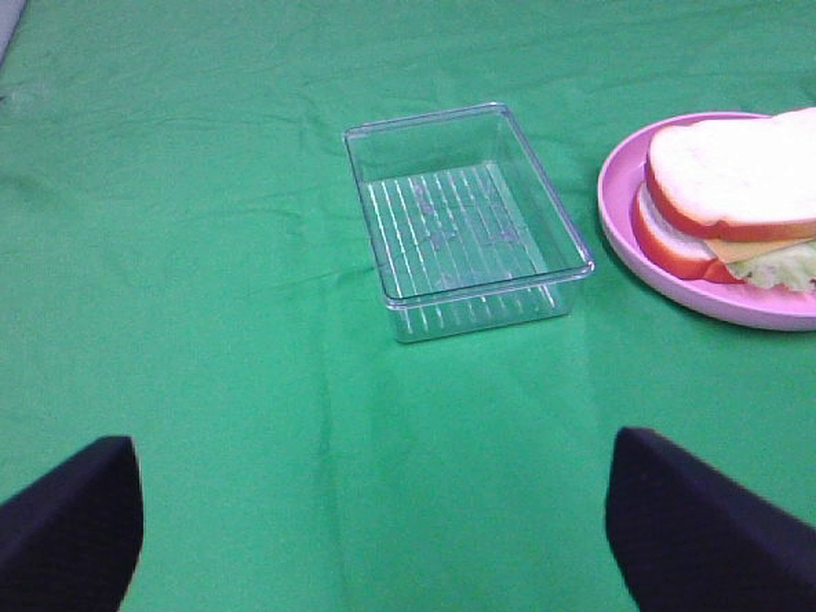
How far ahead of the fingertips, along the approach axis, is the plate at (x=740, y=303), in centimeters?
Approx. 28.9 centimeters.
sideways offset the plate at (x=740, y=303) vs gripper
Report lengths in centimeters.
23.1 centimeters to the right.
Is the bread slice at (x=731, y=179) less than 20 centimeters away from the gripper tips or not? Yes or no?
No.
